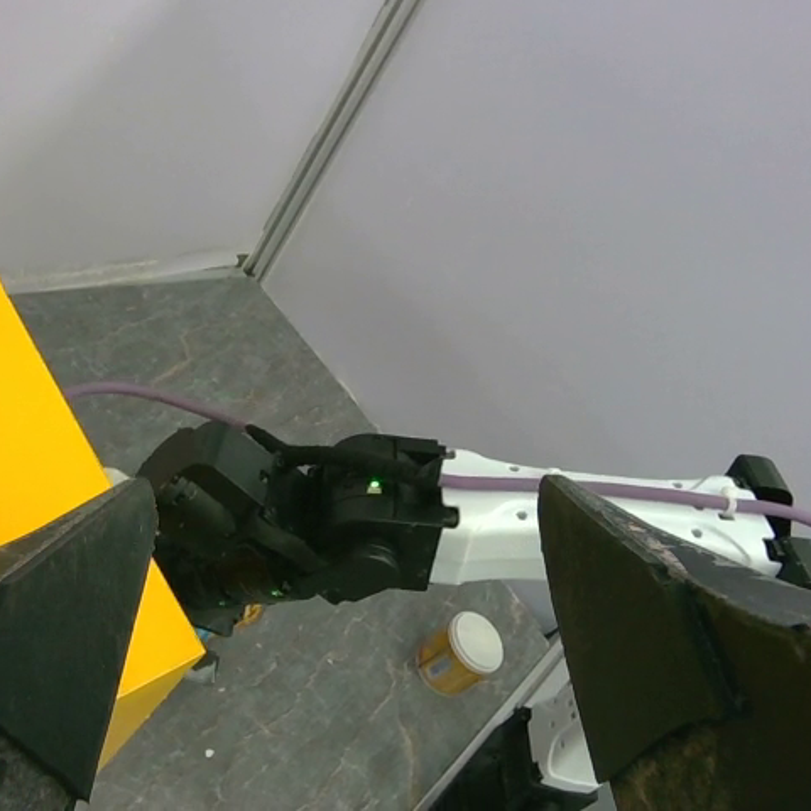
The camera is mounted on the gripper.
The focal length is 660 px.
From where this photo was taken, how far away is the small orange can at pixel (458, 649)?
about 67.4 cm

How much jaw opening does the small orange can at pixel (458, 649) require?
about 6.3 cm

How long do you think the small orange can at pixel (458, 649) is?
about 9.2 cm

